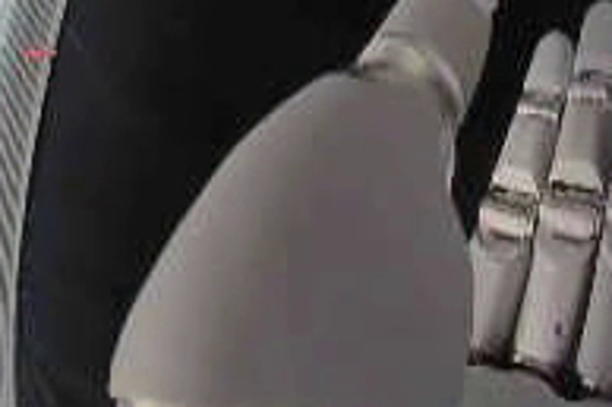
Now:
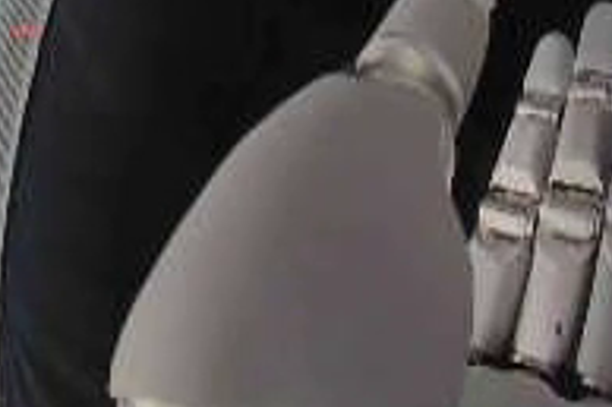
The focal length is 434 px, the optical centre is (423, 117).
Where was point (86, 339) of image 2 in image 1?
[104, 360]
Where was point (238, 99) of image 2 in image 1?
[250, 116]
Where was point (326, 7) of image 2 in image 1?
[337, 21]
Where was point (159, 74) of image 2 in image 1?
[170, 93]
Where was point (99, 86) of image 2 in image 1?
[110, 107]
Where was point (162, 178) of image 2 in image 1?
[176, 197]
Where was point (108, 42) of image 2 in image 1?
[118, 63]
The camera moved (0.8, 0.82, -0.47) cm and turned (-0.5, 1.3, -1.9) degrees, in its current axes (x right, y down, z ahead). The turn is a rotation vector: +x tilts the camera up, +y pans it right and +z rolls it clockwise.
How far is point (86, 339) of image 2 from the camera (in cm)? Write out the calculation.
In image 1: (104, 360)
Lens distortion: too large to triangulate
Depth by eye ~ 82.4 cm
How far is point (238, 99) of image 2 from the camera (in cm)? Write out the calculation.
In image 1: (250, 116)
Lens distortion: too large to triangulate
Depth by eye ~ 81.0 cm
